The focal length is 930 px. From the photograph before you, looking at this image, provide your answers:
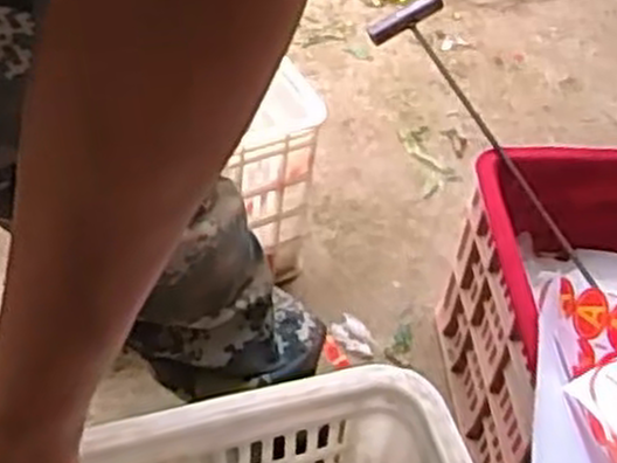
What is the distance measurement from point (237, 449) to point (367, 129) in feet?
3.096

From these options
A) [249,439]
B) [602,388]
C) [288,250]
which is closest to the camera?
[249,439]

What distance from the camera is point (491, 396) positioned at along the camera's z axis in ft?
3.391

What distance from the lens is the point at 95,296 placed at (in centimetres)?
37.1

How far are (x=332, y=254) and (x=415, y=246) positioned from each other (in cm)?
12.2

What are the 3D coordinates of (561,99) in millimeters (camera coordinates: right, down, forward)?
(449, -232, 1607)

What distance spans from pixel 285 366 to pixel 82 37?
69.5cm

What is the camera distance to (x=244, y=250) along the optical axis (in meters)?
0.877

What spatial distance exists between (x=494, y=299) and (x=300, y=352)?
0.721 ft

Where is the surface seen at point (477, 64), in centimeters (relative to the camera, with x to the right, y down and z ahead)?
(30.7, -30.2, 164.8)

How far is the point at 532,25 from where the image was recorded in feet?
5.821

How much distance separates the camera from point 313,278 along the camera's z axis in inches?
50.34

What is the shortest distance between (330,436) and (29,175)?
1.092ft

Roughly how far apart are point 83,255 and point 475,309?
785 millimetres

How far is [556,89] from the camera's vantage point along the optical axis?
1.632 m

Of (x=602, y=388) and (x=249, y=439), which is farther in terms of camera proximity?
(x=602, y=388)

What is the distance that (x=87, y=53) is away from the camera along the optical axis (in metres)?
0.340

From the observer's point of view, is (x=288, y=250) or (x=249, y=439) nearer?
(x=249, y=439)

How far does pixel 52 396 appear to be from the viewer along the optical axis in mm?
386

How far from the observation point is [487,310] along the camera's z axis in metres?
1.054

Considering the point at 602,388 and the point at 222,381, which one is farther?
the point at 222,381

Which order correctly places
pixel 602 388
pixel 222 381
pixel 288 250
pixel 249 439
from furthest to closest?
1. pixel 288 250
2. pixel 222 381
3. pixel 602 388
4. pixel 249 439

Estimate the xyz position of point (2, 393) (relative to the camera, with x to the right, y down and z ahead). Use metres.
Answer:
(-0.124, 0.065, 0.398)
